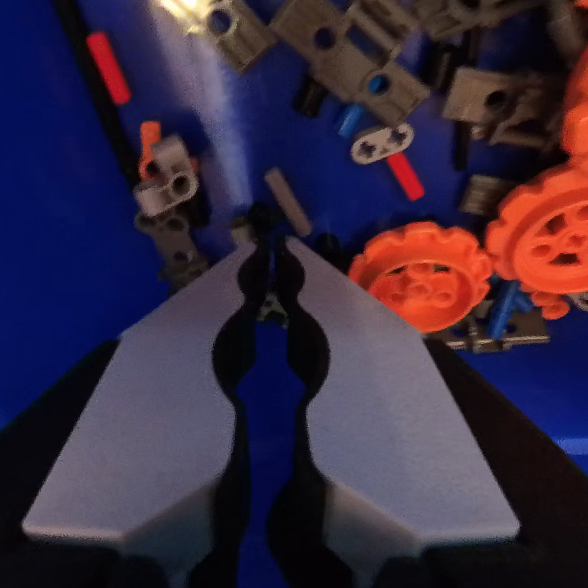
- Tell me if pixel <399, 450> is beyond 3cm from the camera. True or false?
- true
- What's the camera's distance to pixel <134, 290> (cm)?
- Maybe 14.6cm.
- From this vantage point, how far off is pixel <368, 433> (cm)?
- Estimated at 7.7cm.
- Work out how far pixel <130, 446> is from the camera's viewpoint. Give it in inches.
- Roughly 2.9in.
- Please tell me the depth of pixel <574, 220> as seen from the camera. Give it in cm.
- Around 12.7cm.
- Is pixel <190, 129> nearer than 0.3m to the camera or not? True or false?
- true
